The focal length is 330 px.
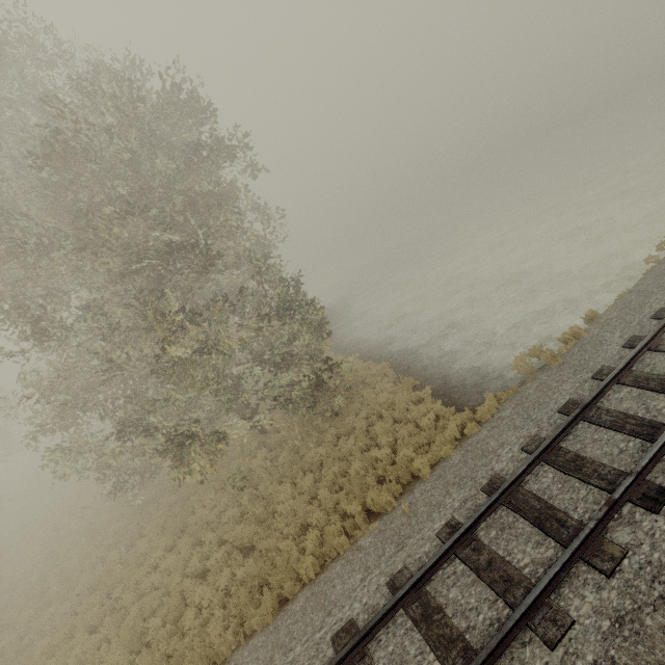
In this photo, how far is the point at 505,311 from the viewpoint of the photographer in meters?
15.5

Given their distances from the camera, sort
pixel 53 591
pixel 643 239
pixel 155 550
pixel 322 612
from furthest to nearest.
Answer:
1. pixel 643 239
2. pixel 53 591
3. pixel 155 550
4. pixel 322 612

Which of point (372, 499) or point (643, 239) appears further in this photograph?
point (643, 239)

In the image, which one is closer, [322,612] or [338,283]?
[322,612]

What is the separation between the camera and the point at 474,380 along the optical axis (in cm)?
1202

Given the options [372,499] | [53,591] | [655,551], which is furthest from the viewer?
[53,591]

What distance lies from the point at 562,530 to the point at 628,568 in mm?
932

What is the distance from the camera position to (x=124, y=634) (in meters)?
9.05

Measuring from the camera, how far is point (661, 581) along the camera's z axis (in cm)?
486

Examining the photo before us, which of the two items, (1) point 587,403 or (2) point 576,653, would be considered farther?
(1) point 587,403

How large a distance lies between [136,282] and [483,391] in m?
11.0

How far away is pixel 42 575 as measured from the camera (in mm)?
15227

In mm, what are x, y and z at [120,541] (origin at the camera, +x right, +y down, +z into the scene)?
(-8587, 8461, 13438)

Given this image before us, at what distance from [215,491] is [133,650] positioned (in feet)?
17.5

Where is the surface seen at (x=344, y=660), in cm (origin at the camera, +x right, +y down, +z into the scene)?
(21, 577, 585)

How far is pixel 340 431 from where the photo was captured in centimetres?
1305

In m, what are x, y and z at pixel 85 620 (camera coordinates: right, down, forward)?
(-7.99, 9.34, 10.77)

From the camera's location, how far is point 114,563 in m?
12.8

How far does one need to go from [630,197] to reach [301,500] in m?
25.5

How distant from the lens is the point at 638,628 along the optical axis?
4613mm

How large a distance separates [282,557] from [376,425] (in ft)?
17.9
